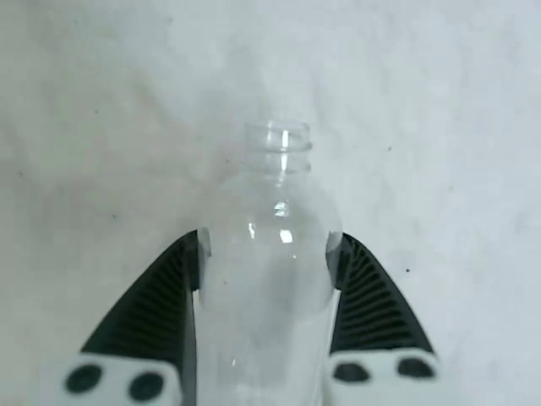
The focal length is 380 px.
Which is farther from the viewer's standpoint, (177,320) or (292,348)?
(292,348)

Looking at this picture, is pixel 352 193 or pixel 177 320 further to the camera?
pixel 352 193

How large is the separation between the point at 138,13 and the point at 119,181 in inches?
2.13

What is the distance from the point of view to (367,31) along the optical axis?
0.117 meters

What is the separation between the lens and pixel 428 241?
0.136m

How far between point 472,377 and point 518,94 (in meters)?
0.109

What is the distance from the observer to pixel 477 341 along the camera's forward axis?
14.8 cm

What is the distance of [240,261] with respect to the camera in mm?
131

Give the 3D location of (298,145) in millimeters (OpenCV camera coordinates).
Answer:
(11, -17, 126)

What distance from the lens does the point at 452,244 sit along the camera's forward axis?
0.136m

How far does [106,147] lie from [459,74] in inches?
4.57

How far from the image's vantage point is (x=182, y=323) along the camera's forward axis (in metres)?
0.095

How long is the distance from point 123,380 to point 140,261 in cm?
7.4

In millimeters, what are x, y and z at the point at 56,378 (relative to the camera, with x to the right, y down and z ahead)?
(-39, 33, 71)

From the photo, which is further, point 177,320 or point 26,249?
point 26,249

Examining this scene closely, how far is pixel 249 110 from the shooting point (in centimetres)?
12.4

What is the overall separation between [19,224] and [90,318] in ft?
0.144

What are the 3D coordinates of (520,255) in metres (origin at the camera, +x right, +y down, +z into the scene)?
(0.090, 0.021, 0.137)

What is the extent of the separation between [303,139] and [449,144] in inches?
1.88

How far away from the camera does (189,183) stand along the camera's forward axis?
13.2 cm

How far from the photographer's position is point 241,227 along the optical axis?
12.9 cm
